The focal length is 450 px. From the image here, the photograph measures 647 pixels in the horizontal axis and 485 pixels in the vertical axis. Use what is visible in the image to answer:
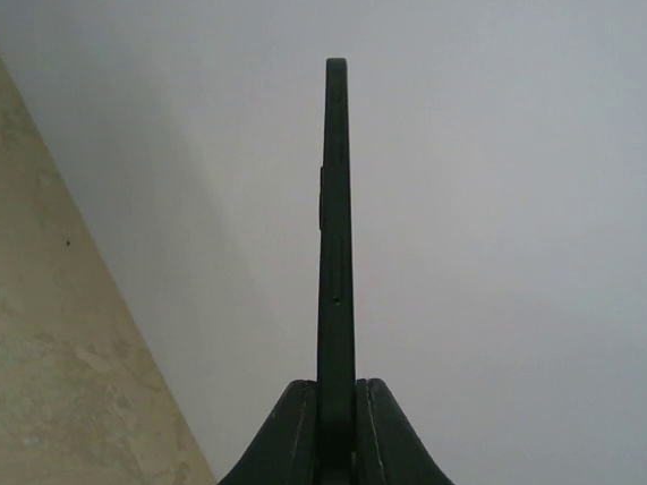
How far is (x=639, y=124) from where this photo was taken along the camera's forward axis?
40.1cm

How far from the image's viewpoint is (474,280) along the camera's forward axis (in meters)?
0.473

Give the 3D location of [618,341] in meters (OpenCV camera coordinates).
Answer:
(0.308, 0.104, 0.450)

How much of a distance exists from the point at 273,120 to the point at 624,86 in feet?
1.122

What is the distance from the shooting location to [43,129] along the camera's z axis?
54.6 centimetres

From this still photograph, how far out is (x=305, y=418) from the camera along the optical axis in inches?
2.85

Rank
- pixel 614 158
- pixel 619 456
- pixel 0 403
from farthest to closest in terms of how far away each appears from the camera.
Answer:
pixel 619 456, pixel 614 158, pixel 0 403

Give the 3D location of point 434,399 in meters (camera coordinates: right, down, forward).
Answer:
(0.129, 0.183, 0.509)

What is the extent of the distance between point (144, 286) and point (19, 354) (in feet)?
0.537

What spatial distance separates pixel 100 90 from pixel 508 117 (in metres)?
0.453

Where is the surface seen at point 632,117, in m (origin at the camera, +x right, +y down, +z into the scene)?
(0.286, -0.116, 0.401)

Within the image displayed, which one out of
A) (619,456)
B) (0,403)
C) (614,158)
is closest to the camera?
(0,403)

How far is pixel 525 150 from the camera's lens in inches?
16.87

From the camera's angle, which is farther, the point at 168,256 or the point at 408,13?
the point at 168,256

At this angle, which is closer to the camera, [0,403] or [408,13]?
[0,403]

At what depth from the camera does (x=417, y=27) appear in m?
0.435

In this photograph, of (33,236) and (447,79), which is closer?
(447,79)

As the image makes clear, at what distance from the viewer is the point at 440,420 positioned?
51.3 centimetres

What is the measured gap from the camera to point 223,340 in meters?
0.551

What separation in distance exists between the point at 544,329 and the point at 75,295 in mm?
517

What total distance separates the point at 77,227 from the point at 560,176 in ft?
1.788

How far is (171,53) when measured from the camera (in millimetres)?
497

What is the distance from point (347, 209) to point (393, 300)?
0.400 m
